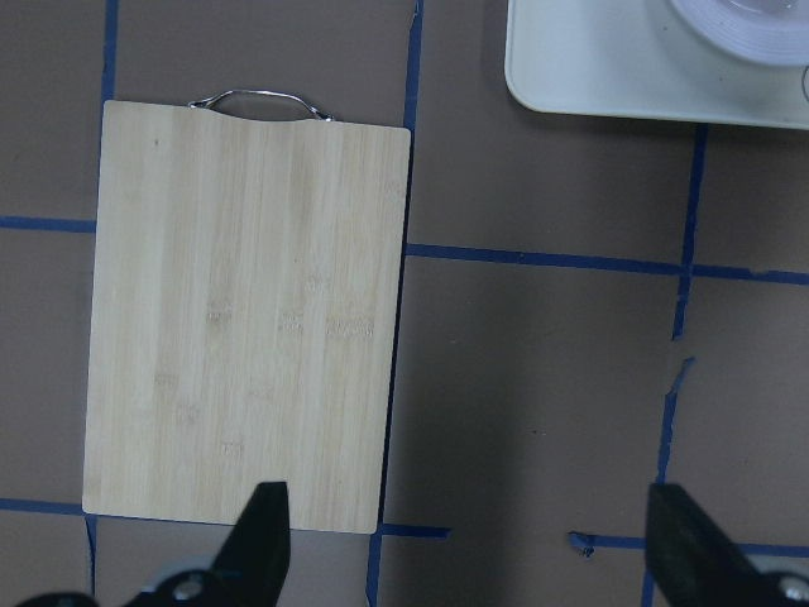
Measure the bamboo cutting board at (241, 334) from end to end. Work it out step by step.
True span ≈ 32.8 cm
Endpoints: (227, 522), (257, 121)
Apparent span = √((257 − 227)² + (522 − 121)²) = 402 px
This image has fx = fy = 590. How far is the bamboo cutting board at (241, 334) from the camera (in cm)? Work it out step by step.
Distance from the camera = focal length × true span ÷ apparent span = 590 × 32.8 ÷ 402 = 48.1 cm
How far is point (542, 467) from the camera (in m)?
0.497
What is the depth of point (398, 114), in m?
0.473
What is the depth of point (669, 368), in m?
0.489
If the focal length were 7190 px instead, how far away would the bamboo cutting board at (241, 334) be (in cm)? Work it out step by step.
Distance from the camera = focal length × true span ÷ apparent span = 7190 × 32.8 ÷ 402 = 586.6 cm
